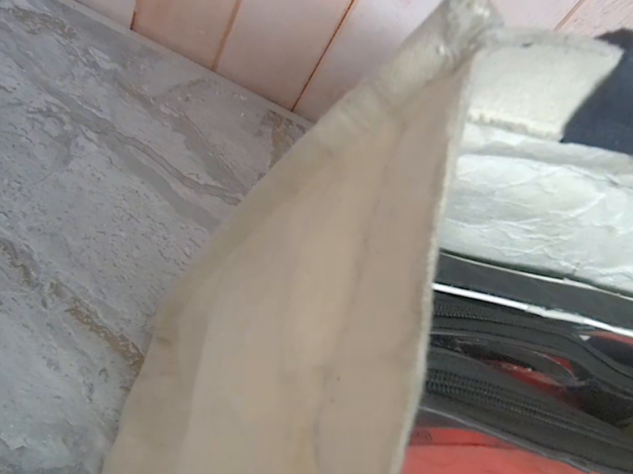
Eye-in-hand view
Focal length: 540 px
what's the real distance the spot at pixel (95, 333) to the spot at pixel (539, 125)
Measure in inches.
Approximately 10.0 in

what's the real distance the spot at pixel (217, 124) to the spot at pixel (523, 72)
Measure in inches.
Approximately 12.6 in

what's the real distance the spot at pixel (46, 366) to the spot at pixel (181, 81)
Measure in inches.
Approximately 8.7 in

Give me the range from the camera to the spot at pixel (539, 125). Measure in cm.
Approximately 14.3 cm

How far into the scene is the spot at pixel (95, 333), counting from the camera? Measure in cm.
Approximately 30.5 cm

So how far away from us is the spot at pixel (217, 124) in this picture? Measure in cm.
Approximately 41.9 cm

